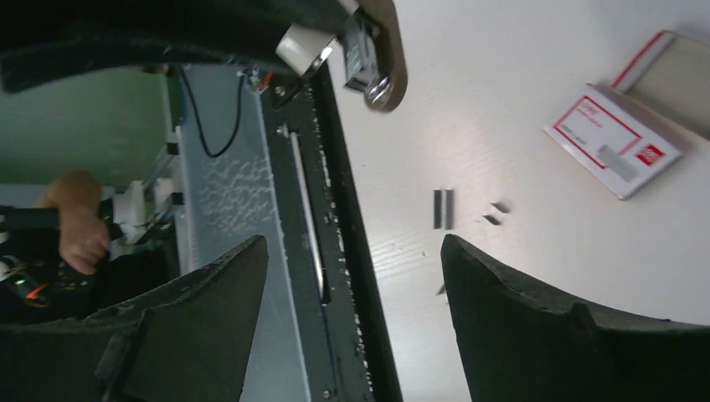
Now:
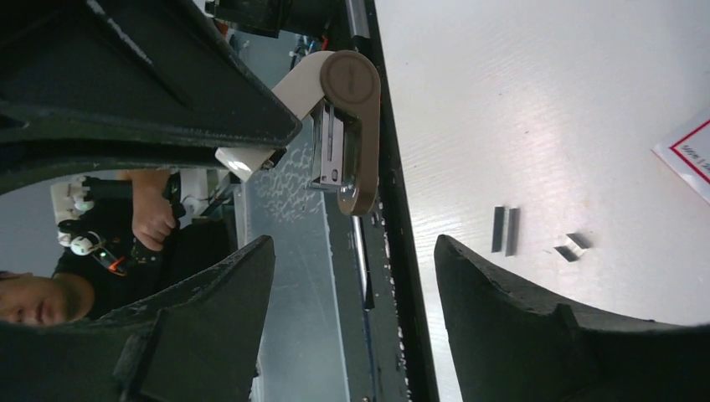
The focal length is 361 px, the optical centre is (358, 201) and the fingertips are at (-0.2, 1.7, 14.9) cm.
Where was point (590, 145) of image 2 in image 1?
[501, 132]
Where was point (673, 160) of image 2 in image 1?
[556, 135]
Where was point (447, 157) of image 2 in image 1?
[391, 154]
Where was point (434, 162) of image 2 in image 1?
[379, 161]
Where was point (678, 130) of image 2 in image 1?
[556, 114]
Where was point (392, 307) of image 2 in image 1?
[348, 297]
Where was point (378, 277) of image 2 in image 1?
[334, 272]
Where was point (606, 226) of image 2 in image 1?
[519, 193]
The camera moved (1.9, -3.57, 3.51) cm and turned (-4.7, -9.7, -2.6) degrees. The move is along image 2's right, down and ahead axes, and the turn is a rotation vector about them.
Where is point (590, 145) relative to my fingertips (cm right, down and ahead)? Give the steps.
Match in image 1: (501, 132)
Lens distortion: small
Without the rotation = (501, 132) rotated by (4.7, 9.7, 2.6) degrees = (586, 102)
Disparity in y = 102 - 145 = -43 px
Pixels from centre = 102 - 201 = -99 px
Depth = (focal length · move down - pixels from centre · move ahead) / disparity = (361 · (-3.57) - (-99) · 3.51) / (-43) = (-1288.77 - (-347.49)) / (-43) = -941.28 / (-43) = 21.9 cm
Right of the camera ≈ 14.3 cm
Down from the camera ≈ -3.4 cm
Offset = (right, down, depth) - fingertips = (14.3, -3.4, 21.9) - (-0.2, 1.7, 14.9) = (14.5, -5.1, 7.0) cm
Would closing now pinch that exact spot? no
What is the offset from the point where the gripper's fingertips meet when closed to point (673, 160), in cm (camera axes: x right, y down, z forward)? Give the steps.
Match in image 1: (556, 135)
Lens distortion: small
Without the rotation = (556, 135) rotated by (4.7, 9.7, 2.6) degrees = (654, 106)
Disparity in y = 106 - 160 = -54 px
Pixels from centre = 106 - 201 = -95 px
Depth = (focal length · move down - pixels from centre · move ahead) / disparity = (361 · (-3.57) - (-95) · 3.51) / (-54) = (-1288.77 - (-333.45)) / (-54) = -955.32 / (-54) = 17.7 cm
Right of the camera ≈ 15.7 cm
Down from the camera ≈ -2.0 cm
Offset = (right, down, depth) - fingertips = (15.7, -2.0, 17.7) - (-0.2, 1.7, 14.9) = (15.9, -3.7, 2.8) cm
Would closing now pinch that exact spot? no
